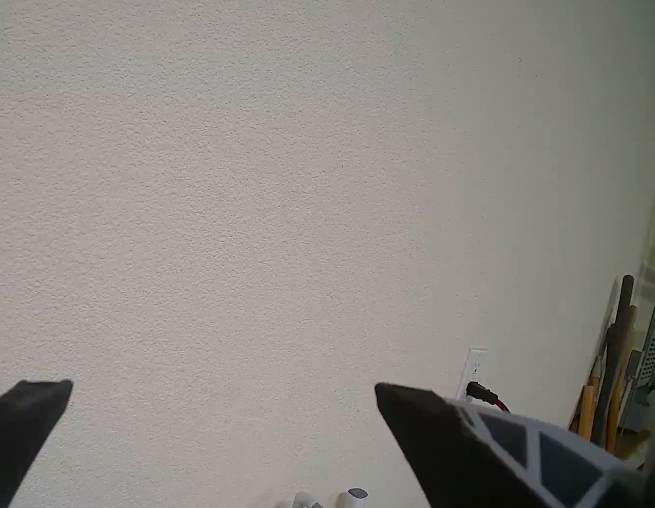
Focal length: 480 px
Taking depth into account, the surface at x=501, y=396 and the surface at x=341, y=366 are 0.57m apart.
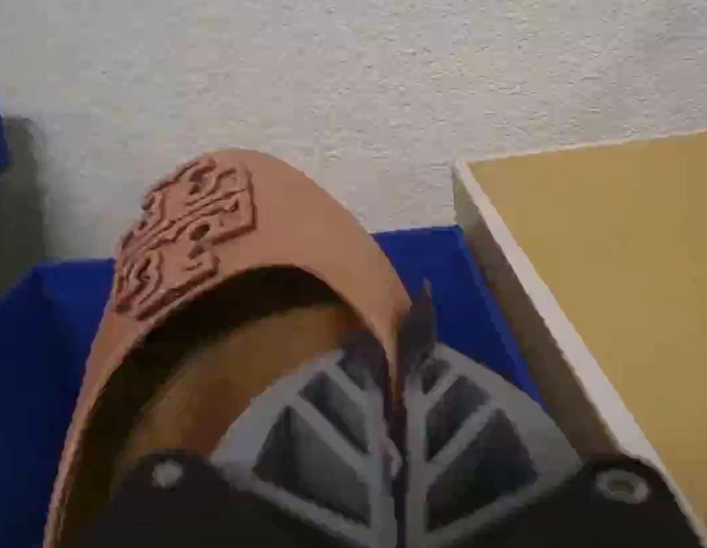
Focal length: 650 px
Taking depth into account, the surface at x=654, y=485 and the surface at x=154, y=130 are 0.27m apart.
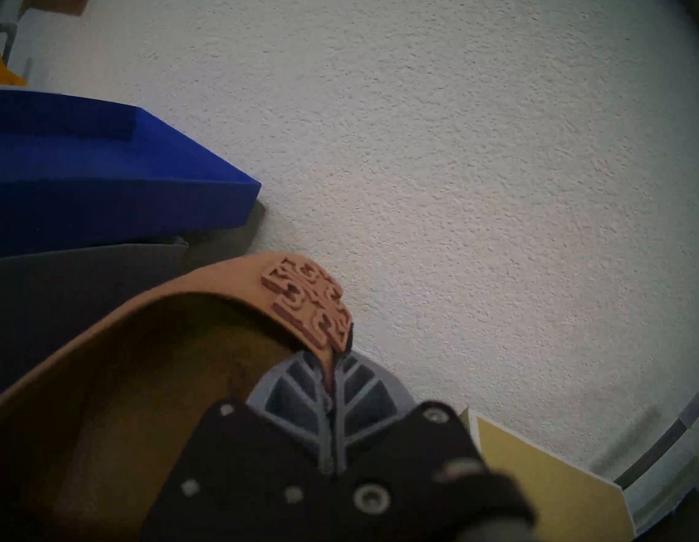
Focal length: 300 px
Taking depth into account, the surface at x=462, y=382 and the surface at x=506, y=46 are 0.23m apart.
